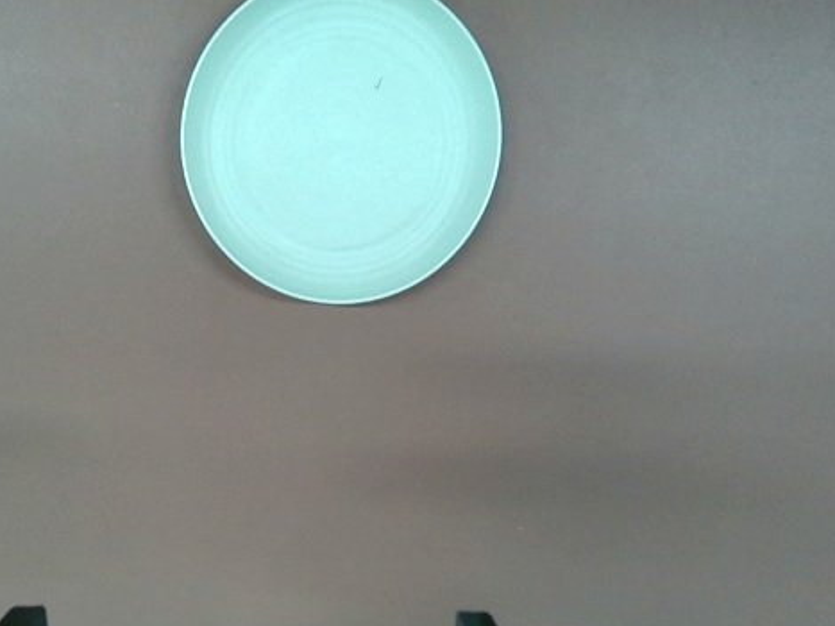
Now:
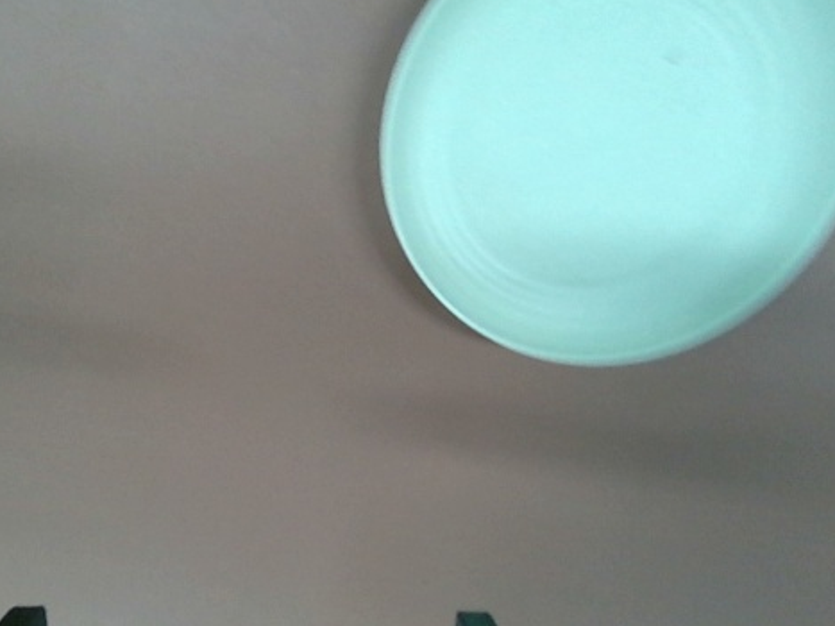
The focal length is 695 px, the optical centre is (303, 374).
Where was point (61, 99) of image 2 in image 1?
out of view
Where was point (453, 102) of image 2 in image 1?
[231, 122]
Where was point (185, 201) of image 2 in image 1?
[38, 206]
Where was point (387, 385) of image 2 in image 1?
[209, 343]
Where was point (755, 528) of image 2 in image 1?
[500, 433]
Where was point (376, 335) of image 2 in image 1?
[196, 303]
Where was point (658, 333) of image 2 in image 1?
[400, 282]
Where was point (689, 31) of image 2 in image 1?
[384, 68]
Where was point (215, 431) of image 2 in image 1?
[75, 396]
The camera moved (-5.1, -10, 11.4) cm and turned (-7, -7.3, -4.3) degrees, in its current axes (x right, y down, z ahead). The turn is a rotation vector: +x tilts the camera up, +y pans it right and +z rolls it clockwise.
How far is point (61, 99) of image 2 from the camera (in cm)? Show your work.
In image 1: out of view, so can't triangulate
Depth by eye ≈ 39.1 cm
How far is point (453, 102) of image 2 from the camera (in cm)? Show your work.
In image 1: (231, 122)
Lens distortion: small
With the camera's turn undone = (231, 122) rotated by (7, 7.3, 4.3) degrees = (342, 20)
Parallax in x = 342 - 453 = -111 px
Pixels from centre = 342 - 303 = 39 px
Depth = (focal length * move right - pixels from centre * move ahead) / parallax = (695 * (-5.1) - 39 * 11.4) / (-111) = (-3544.5 - 444.6) / (-111) = -3989.1 / (-111) = 35.9 cm
